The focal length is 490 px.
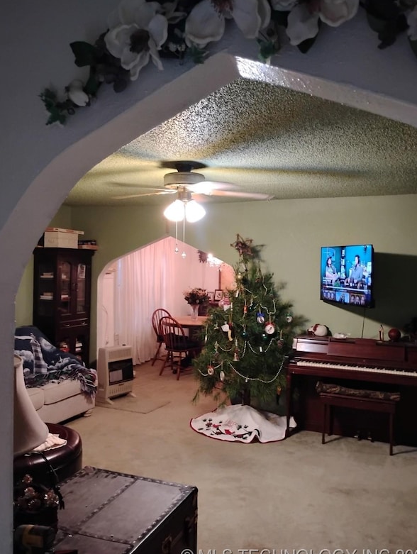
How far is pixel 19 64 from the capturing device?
1.08 meters

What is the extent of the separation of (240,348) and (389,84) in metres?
4.07

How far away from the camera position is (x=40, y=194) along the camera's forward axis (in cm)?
111

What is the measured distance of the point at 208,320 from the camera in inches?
198

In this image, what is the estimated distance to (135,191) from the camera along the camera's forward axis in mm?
4760

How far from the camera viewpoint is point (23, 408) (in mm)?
1462

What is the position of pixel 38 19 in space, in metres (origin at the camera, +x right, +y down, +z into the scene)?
(-0.37, -0.57, 1.07)

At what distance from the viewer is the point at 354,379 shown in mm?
4302

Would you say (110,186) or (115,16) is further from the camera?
(110,186)

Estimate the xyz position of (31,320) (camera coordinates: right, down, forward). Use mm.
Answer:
(-2023, 494, 5585)

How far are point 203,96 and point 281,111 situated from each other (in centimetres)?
133

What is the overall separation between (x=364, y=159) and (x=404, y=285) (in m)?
1.95

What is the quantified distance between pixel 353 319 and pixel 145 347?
3.83 metres

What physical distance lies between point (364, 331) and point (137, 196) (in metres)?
2.58

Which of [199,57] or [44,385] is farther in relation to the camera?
[44,385]

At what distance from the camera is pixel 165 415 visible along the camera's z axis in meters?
5.16

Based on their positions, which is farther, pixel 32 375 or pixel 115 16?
pixel 32 375

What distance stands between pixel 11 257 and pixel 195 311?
6.63m

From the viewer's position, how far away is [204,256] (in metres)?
8.65

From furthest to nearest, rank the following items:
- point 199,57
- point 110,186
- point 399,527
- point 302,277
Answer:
point 302,277
point 110,186
point 399,527
point 199,57

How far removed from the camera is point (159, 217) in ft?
18.8

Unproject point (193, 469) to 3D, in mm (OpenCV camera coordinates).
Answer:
(-119, 1505, 3833)

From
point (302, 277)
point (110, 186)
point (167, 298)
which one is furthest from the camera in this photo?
point (167, 298)
